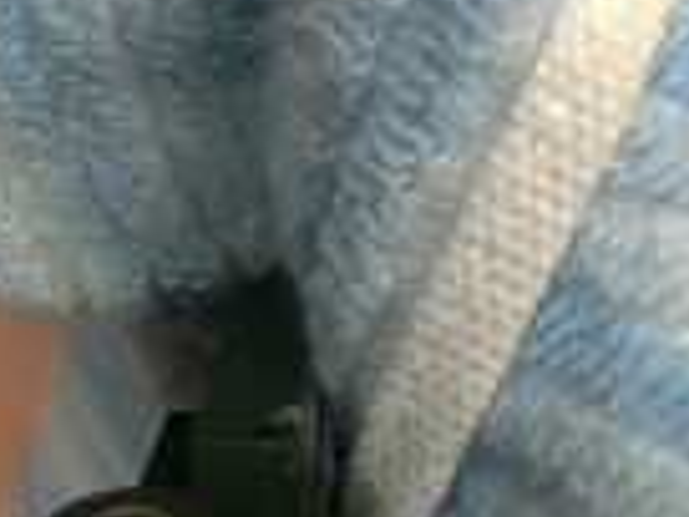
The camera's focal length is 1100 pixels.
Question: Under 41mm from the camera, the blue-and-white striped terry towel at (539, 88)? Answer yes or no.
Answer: No

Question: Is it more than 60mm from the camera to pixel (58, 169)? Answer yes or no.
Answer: Yes

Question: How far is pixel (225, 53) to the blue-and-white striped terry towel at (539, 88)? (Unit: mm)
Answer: Roughly 28mm

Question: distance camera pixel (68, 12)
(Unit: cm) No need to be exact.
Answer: Roughly 9cm

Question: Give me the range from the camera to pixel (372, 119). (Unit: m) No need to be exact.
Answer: Roughly 0.08m

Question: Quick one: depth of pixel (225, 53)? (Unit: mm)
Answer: Roughly 90mm

